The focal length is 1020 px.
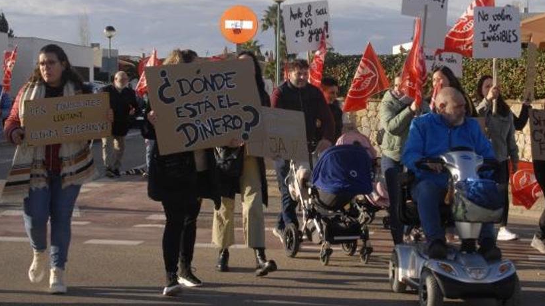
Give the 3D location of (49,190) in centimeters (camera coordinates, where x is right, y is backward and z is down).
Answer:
(-184, -853, 31)

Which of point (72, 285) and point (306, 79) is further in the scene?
point (306, 79)

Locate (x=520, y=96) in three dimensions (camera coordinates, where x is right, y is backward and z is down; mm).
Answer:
(4943, -20222, -1123)

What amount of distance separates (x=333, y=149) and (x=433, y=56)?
5.43 m

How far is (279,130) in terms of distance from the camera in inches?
380

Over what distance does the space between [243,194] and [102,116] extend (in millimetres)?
1603

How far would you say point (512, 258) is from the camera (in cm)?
1065

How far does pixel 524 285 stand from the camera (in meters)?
9.20

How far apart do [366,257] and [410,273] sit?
2009 mm

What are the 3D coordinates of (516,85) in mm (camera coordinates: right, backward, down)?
(4854, -20235, -1350)

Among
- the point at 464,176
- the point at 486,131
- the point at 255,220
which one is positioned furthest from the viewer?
the point at 486,131

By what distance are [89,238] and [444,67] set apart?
4430 mm

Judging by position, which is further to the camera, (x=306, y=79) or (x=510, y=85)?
(x=510, y=85)

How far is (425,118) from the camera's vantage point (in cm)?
843

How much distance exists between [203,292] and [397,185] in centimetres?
188

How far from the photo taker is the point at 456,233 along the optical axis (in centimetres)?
829

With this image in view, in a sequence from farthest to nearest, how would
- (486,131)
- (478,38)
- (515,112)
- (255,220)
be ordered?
(515,112) → (478,38) → (486,131) → (255,220)

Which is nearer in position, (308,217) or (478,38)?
(308,217)

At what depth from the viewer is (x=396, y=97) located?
10.5 meters

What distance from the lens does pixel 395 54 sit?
2369 centimetres

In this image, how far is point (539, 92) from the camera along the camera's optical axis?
64.8ft

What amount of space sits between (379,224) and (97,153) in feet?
50.8

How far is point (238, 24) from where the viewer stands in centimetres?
1746
